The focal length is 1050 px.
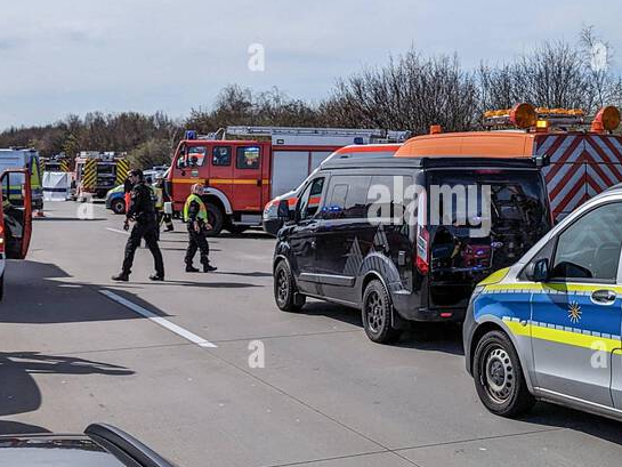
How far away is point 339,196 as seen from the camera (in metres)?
13.0

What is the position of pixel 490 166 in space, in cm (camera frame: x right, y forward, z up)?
(192, 1117, 72)

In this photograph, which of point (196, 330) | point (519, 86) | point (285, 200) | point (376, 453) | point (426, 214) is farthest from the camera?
point (519, 86)

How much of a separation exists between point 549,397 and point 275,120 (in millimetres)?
43363

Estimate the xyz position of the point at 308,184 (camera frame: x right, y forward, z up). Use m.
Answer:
(-0.02, 15.88, 0.73)

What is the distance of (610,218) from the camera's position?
7.01 m

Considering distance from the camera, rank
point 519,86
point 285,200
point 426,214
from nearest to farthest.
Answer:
point 426,214 → point 285,200 → point 519,86

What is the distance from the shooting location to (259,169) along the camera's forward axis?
28.8 meters

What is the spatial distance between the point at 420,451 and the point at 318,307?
770cm

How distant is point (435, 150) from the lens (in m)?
17.3

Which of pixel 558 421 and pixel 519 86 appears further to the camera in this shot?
pixel 519 86

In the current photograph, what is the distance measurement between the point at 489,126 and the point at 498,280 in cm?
1100

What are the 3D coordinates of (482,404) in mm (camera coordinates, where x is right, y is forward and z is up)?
(1398, 8488, -1400)

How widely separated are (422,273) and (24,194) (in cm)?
1162

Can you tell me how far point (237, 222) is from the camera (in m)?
29.5

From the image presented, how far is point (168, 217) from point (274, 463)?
2452 centimetres

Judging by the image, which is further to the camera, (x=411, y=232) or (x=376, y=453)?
(x=411, y=232)

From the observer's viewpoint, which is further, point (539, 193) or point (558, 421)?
point (539, 193)

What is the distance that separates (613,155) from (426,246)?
697cm

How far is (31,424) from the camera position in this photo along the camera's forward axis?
26.8 feet

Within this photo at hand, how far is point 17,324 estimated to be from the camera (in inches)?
525

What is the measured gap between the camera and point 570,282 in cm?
725

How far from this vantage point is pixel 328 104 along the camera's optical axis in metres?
45.3
